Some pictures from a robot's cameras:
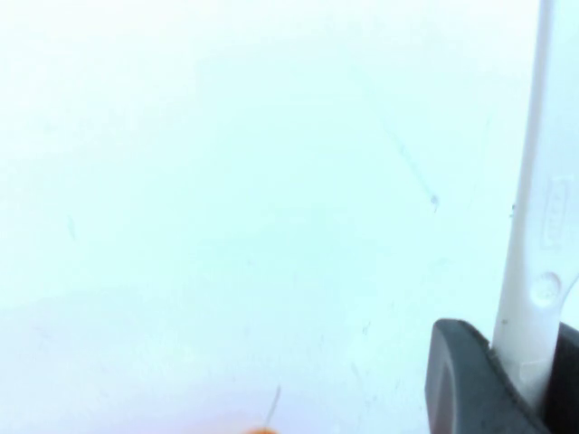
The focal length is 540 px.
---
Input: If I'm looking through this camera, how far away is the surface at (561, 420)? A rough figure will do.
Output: Approximately 100 mm.
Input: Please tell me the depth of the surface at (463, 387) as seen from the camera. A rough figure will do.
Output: Approximately 85 mm.
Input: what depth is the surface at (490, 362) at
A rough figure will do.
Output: Approximately 92 mm.
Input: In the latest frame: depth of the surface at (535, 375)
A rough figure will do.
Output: Approximately 107 mm.
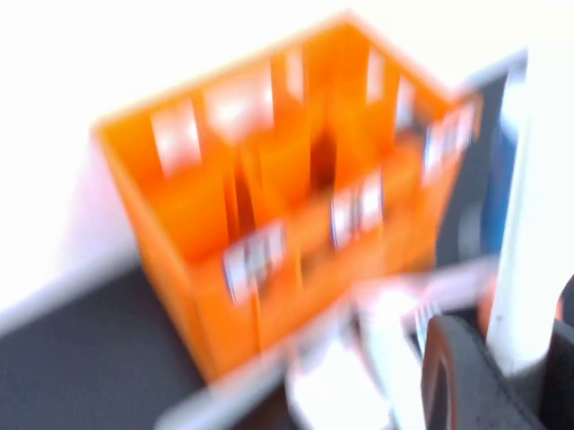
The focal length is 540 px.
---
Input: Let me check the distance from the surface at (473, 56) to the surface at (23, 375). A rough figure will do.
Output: Approximately 487 mm.
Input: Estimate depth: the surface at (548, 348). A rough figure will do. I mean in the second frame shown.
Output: Approximately 102 mm.
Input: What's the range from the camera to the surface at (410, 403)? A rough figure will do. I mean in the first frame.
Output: Approximately 363 mm.
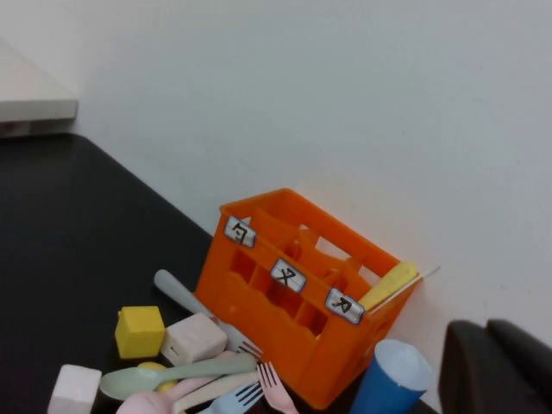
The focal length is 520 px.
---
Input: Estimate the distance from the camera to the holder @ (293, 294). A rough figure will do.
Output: Approximately 557 mm.
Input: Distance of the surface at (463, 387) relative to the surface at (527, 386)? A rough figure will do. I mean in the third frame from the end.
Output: Approximately 30 mm.
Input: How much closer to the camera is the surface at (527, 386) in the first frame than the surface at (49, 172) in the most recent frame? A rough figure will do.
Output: 600 mm.
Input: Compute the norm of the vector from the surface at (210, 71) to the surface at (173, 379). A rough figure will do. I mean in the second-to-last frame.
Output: Approximately 223 mm.
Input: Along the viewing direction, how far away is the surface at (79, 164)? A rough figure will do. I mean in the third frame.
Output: Approximately 751 mm.
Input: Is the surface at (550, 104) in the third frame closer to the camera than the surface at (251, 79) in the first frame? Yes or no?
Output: No.
